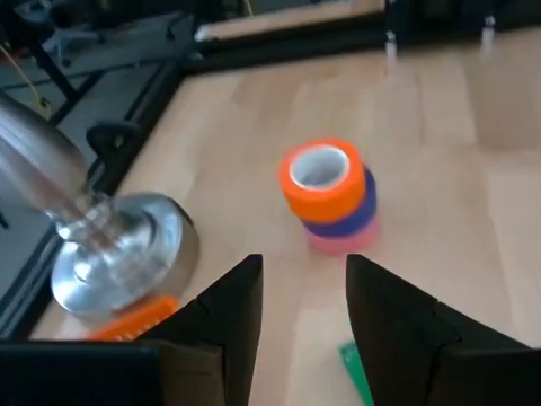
how far r the fingers from the orange basket at [134, 323]
(A) 17.1 centimeters (B) 8.2 centimeters
=> A
